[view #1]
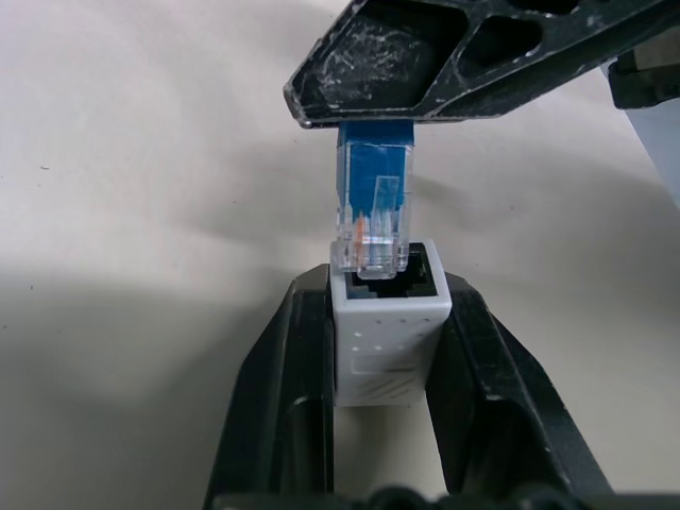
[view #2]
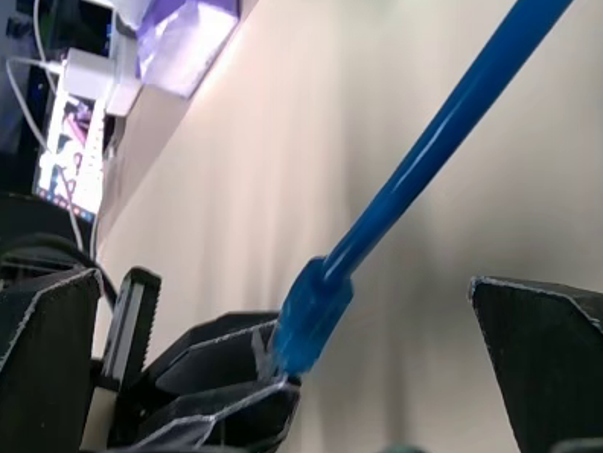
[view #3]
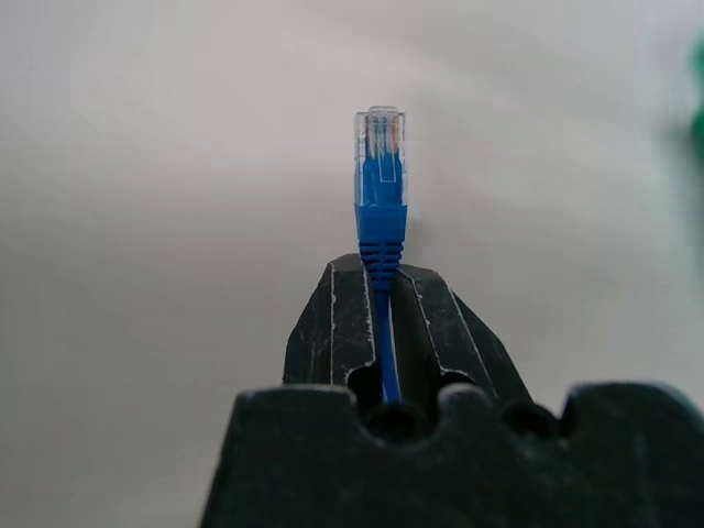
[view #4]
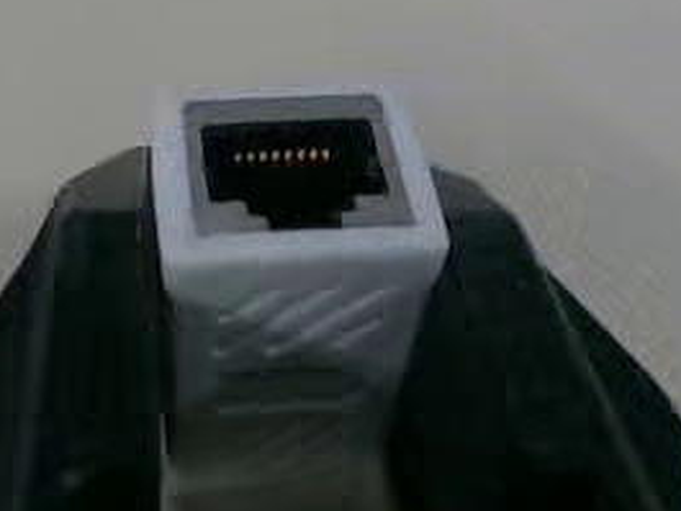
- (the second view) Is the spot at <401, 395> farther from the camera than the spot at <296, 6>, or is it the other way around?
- The spot at <296, 6>
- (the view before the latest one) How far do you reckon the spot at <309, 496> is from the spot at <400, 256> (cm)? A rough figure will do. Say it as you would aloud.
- Seven centimetres
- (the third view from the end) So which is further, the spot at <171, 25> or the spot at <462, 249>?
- The spot at <171, 25>
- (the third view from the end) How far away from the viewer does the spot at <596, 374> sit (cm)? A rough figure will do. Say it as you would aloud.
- Seven centimetres
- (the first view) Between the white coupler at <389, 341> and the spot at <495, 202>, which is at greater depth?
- The spot at <495, 202>
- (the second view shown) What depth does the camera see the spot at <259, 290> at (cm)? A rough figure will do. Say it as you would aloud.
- Thirty-one centimetres
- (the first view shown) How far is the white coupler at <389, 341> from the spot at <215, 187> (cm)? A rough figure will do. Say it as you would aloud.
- Seven centimetres
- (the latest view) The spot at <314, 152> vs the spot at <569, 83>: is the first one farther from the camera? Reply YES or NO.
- NO
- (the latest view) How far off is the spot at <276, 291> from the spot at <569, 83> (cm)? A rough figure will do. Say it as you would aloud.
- Six centimetres
